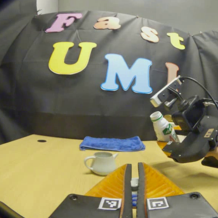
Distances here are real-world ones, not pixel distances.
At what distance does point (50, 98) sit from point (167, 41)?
1.205 m

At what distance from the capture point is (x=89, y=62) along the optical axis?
2.764ft

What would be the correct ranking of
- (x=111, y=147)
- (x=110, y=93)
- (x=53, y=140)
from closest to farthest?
(x=111, y=147) → (x=53, y=140) → (x=110, y=93)

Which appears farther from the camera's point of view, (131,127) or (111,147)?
(131,127)

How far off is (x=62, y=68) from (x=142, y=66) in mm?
616

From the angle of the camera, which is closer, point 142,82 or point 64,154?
point 64,154

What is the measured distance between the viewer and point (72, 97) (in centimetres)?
81.5

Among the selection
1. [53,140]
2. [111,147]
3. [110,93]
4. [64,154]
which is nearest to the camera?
[64,154]

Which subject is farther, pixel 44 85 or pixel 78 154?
pixel 44 85

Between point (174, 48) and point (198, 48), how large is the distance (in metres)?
0.319

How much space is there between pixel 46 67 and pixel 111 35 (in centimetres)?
60.0

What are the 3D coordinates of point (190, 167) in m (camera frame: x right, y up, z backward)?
(0.314, -0.273, -0.358)

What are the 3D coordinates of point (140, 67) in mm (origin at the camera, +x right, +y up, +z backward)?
(232, 368, -882)

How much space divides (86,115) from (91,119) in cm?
4.7

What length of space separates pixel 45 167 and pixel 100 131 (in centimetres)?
50.7

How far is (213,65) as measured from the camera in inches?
29.28

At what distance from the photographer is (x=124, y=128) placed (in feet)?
2.766

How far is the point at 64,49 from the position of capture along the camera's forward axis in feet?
2.706

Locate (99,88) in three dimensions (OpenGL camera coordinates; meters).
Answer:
(-0.071, 0.157, -0.838)

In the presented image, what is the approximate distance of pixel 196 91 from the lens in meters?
0.887

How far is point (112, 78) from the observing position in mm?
852

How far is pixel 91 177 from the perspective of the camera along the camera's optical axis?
33.9 centimetres

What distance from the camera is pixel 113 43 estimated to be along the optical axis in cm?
87.7
